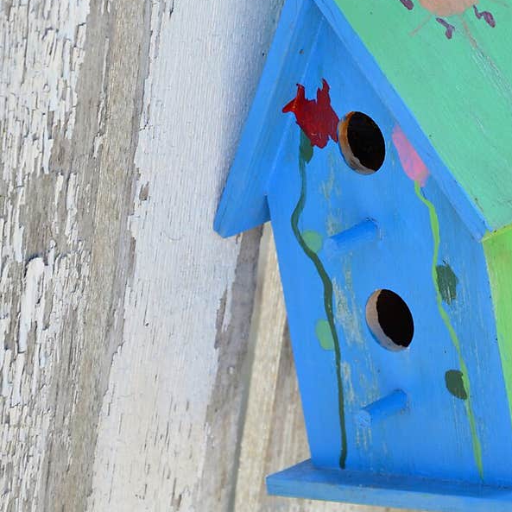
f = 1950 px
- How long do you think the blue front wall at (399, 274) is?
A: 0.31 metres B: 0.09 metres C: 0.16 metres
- C
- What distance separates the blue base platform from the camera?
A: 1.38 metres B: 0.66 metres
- B
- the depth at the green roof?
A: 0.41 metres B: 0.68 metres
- B
